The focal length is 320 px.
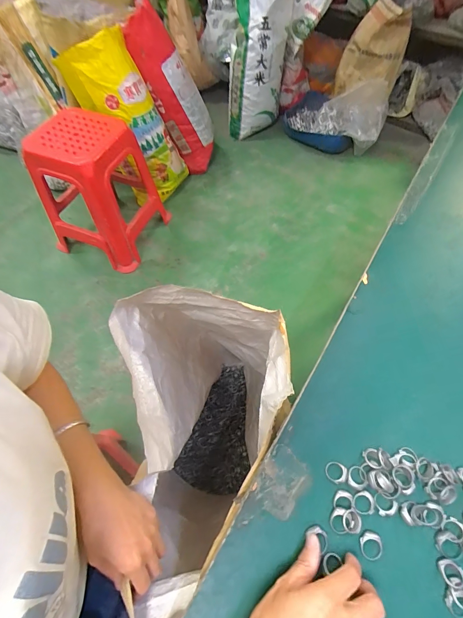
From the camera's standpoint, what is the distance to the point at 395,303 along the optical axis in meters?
0.484

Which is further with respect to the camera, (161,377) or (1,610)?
(161,377)

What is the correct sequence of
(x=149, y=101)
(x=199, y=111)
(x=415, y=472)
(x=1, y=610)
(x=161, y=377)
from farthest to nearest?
(x=199, y=111)
(x=149, y=101)
(x=161, y=377)
(x=415, y=472)
(x=1, y=610)

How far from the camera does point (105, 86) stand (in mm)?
1313

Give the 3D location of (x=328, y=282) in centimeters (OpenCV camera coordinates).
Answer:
(43.1, -11.8, 141.0)

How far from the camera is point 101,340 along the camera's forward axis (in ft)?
4.070

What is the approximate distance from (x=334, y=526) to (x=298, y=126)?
204.8cm

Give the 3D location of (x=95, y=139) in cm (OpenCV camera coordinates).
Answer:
(-49.5, -61.5, 115.2)

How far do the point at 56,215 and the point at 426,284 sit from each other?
1377mm

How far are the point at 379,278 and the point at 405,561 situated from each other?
0.364 m

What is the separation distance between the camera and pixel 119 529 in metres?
0.337

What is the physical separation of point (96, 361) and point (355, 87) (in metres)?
1.841

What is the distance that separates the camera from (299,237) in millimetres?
1558

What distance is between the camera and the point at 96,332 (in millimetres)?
1262

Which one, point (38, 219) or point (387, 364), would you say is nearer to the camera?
point (387, 364)

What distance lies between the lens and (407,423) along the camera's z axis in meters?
0.392

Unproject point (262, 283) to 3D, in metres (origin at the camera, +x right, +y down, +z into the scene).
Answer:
(0.141, -0.115, 1.417)

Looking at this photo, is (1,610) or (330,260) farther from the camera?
(330,260)

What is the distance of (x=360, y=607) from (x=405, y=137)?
223.6 centimetres

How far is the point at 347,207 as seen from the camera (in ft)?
5.476

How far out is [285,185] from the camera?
1.695 metres

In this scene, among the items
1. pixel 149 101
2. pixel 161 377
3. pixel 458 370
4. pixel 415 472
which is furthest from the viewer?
pixel 149 101

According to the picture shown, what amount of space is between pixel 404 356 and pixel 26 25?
7.548 ft
